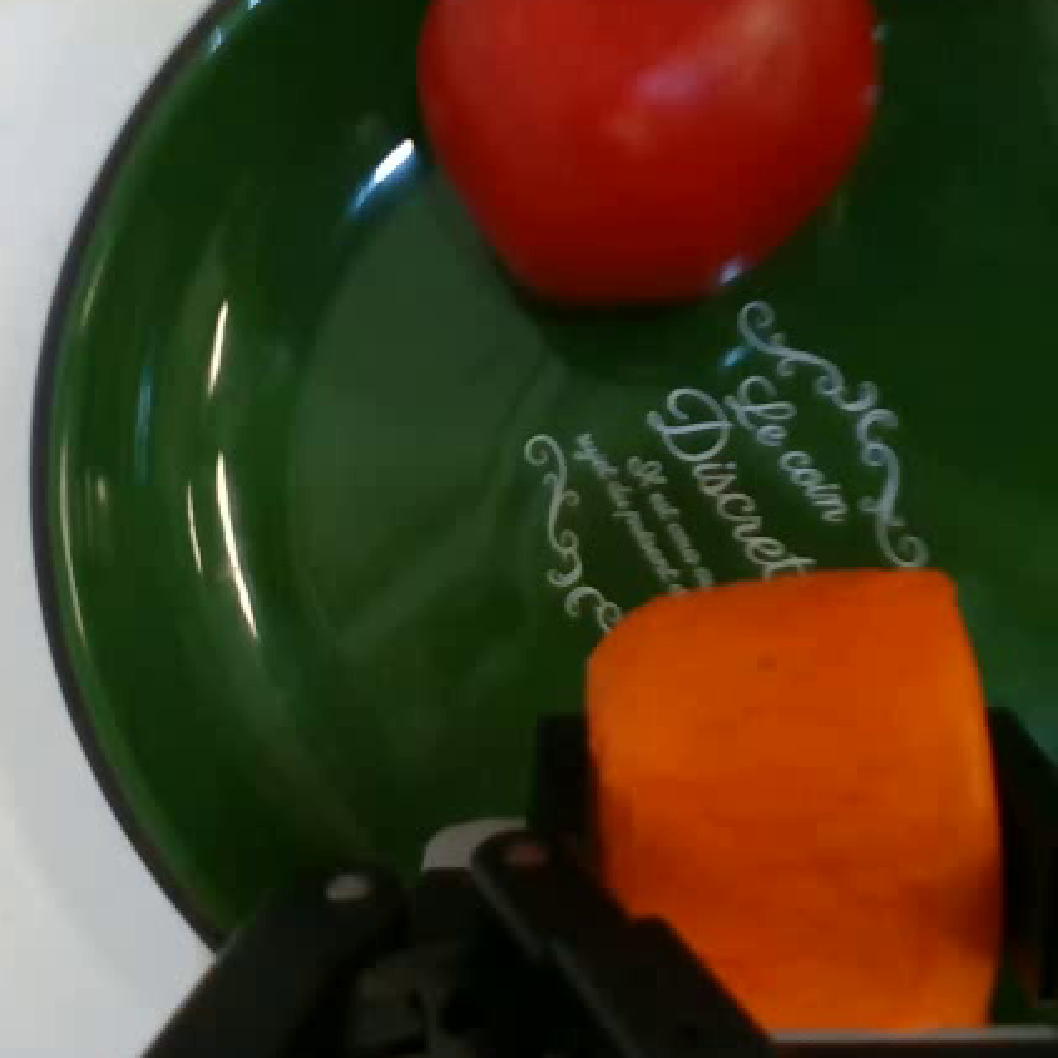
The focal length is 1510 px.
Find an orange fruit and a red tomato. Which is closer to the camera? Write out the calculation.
Orange fruit: at (798, 790), depth ≈ 15.6 cm
Red tomato: at (648, 89), depth ≈ 20.9 cm
Compare the depths: 15.6 < 20.9
Answer: orange fruit
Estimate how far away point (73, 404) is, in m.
0.253
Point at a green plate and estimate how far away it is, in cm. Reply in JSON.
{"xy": [249, 525], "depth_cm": 26.8}
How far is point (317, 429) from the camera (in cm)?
27.1
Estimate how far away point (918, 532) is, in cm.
25.6
